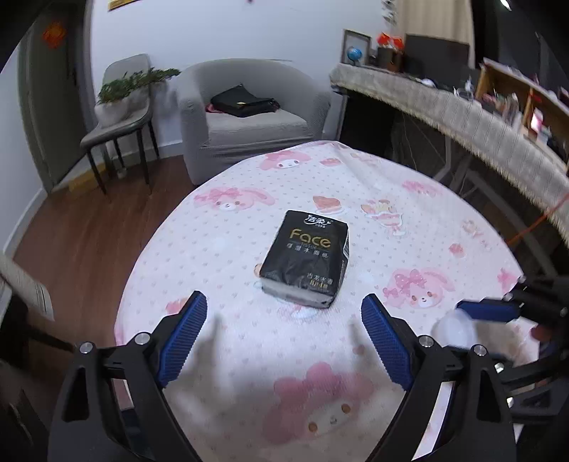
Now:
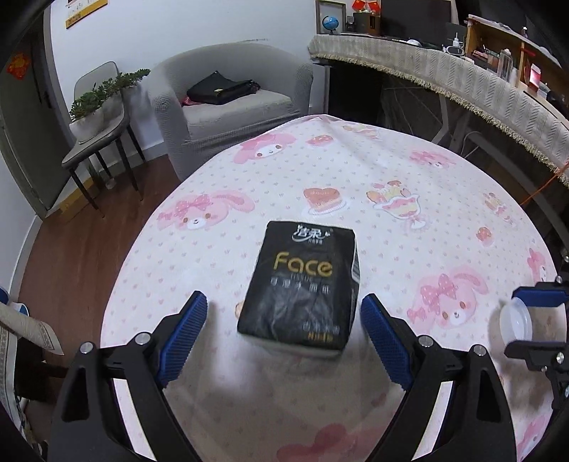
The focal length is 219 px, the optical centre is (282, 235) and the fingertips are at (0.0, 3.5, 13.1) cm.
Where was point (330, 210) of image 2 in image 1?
[331, 213]
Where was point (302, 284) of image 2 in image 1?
[309, 250]
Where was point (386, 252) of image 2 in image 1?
[370, 247]
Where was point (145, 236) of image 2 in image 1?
[182, 210]
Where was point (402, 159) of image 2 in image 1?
[395, 185]
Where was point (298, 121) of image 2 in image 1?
[314, 144]
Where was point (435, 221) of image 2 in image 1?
[413, 233]
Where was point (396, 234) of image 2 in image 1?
[380, 237]
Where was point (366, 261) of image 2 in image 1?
[354, 250]
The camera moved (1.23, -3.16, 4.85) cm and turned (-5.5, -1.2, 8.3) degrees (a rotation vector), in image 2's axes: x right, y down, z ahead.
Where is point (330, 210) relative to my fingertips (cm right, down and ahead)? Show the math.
In image 1: (331, 213)
Lens distortion: small
Corrected for the turn = (331, 213) rotated by (5.5, 1.2, -8.3) degrees = (331, 184)
Shift in y = 184 - 210 = -26 px
Pixels from centre = 184 - 235 = -51 px
Depth = (focal length × move down - pixels from centre × move ahead) / shift = (219 × (-3.16) - (-51) × 4.85) / (-26) = (-692.04 - (-247.35)) / (-26) = -444.69 / (-26) = 17.1 cm
Right of the camera = (x - centre x) × depth / focal length = (330 - 282) × 17.1 / 219 = 3.7 cm
Down from the camera = (y - centre y) × depth / focal length = (210 - 235) × 17.1 / 219 = -2.0 cm
From the fingertips = (right, down, depth) - fingertips = (3.7, -2.0, 17.1) - (0.0, 3.5, 13.1) = (3.7, -5.5, 4.0) cm
Between the fingers? no
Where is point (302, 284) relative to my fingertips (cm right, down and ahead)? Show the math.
In image 1: (309, 250)
Lens distortion: small
Corrected for the turn = (309, 250) rotated by (5.5, 1.2, -8.3) degrees = (314, 225)
Shift in y = 225 - 284 = -59 px
Pixels from centre = 225 - 235 = -10 px
Depth = (focal length × move down - pixels from centre × move ahead) / shift = (219 × (-3.16) - (-10) × 4.85) / (-59) = (-692.04 - (-48.5)) / (-59) = -643.54 / (-59) = 10.9 cm
Right of the camera = (x - centre x) × depth / focal length = (302 - 282) × 10.9 / 219 = 1.0 cm
Down from the camera = (y - centre y) × depth / focal length = (284 - 235) × 10.9 / 219 = 2.4 cm
From the fingertips = (right, down, depth) - fingertips = (1.0, 2.4, 10.9) - (0.0, 3.5, 13.1) = (1.0, -1.1, -2.2) cm
Between the fingers? maybe
